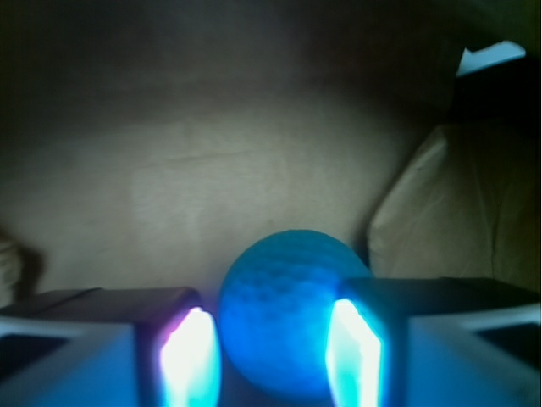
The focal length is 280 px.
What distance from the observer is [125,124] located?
0.08 metres

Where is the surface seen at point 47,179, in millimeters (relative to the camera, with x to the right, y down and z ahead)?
(-62, -8, 78)

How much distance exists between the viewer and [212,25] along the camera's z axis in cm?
7.1

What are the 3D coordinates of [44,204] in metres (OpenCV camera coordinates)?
(-0.062, -0.001, 0.078)

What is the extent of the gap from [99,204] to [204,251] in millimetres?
34

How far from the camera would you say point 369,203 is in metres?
0.09

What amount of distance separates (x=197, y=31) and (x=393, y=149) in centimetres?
6.9

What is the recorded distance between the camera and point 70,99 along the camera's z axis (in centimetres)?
7.4

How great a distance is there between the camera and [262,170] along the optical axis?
0.284ft

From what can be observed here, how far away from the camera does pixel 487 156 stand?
87 mm

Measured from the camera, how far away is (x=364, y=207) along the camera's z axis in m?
0.09

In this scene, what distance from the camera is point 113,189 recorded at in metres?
0.08

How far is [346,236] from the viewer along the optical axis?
0.09 m

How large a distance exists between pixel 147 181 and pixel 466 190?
0.336ft

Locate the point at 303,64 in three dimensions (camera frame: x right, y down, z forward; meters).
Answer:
(0.014, -0.043, 0.082)

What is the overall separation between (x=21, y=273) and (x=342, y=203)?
0.10m

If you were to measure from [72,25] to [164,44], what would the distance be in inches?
0.89
